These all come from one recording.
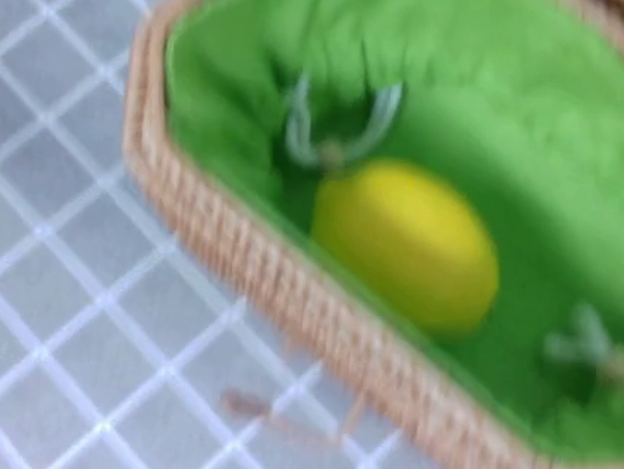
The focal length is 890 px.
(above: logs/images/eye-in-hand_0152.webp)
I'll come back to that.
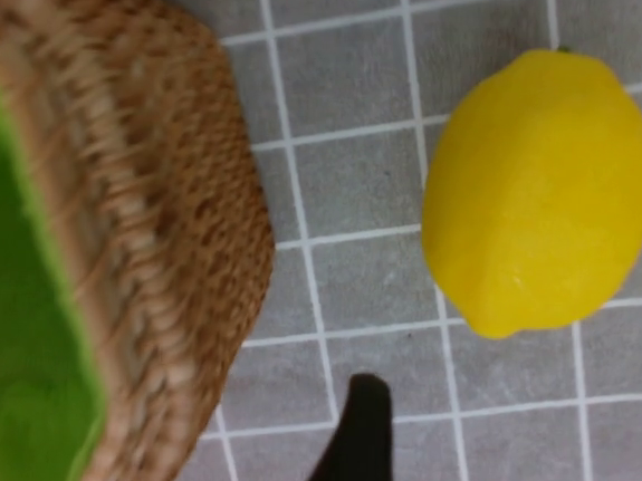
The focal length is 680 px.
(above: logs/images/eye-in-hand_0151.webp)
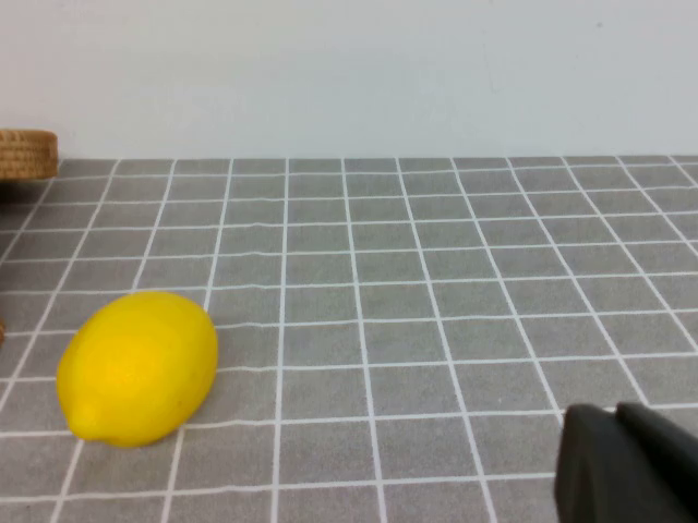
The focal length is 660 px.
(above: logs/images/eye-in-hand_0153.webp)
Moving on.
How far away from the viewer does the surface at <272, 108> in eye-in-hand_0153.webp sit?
The camera is 58.4cm from the surface at <272, 108> in eye-in-hand_0153.webp.
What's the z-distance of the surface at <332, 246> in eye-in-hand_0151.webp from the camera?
25.4cm, roughly.
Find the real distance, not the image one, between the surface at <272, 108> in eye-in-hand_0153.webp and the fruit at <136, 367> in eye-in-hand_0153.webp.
Around 33.5cm.
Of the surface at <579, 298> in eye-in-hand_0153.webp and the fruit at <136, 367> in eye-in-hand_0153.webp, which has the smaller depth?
The closer one is the fruit at <136, 367> in eye-in-hand_0153.webp.
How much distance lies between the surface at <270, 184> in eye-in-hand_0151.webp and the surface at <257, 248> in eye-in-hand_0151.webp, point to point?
Straight line: 3.1cm.
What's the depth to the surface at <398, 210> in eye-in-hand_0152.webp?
It's 41.1cm away.
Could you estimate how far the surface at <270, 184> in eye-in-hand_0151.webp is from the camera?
The depth is 24.8cm.
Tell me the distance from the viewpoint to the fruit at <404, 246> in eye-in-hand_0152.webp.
Its depth is about 40.6cm.
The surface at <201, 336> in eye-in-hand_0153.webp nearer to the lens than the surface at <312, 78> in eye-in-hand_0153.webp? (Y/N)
Y
